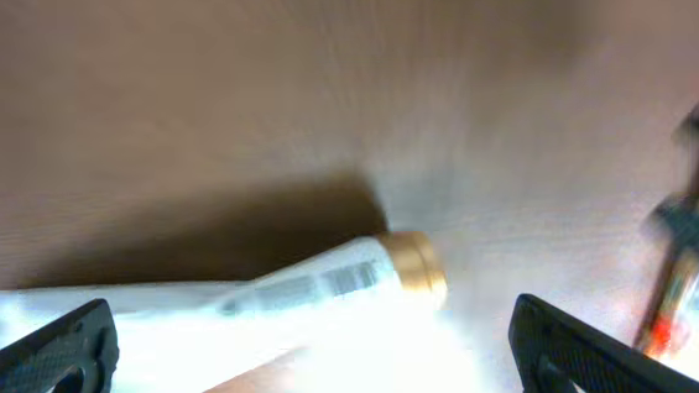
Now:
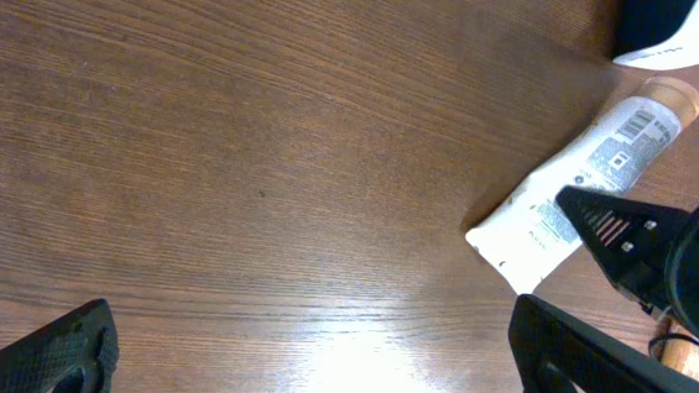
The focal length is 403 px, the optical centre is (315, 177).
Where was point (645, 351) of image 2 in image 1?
[659, 243]
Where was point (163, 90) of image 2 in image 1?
out of view
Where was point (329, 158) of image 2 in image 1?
[157, 62]
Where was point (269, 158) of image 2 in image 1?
[49, 78]
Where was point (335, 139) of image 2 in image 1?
[158, 28]
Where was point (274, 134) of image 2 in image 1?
[43, 35]
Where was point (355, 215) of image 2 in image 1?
[225, 142]
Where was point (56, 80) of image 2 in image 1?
out of view
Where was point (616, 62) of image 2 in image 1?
out of view
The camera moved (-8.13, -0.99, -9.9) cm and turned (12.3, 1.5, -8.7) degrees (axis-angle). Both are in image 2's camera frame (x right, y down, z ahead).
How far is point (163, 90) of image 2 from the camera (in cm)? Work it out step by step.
In image 1: out of view, so can't triangulate
Depth ≈ 24.3 cm
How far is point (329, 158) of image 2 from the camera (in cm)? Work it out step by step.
In image 1: (157, 62)
Lens distortion: small
With the camera's turn undone = (157, 62) rotated by (-12.3, -1.5, 8.7) degrees = (164, 128)
Parallax in x = 164 - 329 = -165 px
Pixels from centre = 164 - 315 = -151 px
Depth = (focal length * move right - pixels from centre * move ahead) / parallax = (403 * (-8.13) - (-151) * (-9.9)) / (-165) = (-3276.39 - 1494.9) / (-165) = -4771.29 / (-165) = 28.9 cm
